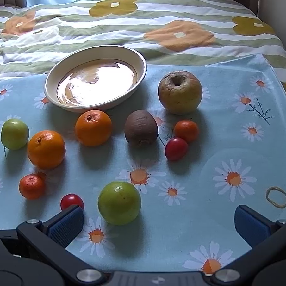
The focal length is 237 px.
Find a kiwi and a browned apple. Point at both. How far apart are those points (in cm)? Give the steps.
Kiwi: at (141, 127), depth ≈ 33.6 cm
Browned apple: at (180, 92), depth ≈ 34.9 cm
Offset in the image plane ≈ 8.0 cm
Depth offset = 34.9 − 33.6 = 1.3 cm
Total distance = √(offset in the image plane² + depth offset²) = √(8.0² + 1.3²) = 8.1 cm
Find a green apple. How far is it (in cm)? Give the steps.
Location: (119, 202)
Edge pixels: (119, 180), (119, 225)
Size in pixels = 225 − 180 = 45 px
Real size ≈ 5.3 cm
Depth = focal length × real size ÷ size in pixels = 237 × 5.3 ÷ 45 = 27.9 cm
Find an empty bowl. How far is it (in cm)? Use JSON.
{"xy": [50, 83], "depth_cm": 41.7}
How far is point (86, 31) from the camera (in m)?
0.943
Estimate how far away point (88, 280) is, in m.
0.055
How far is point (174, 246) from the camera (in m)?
0.272
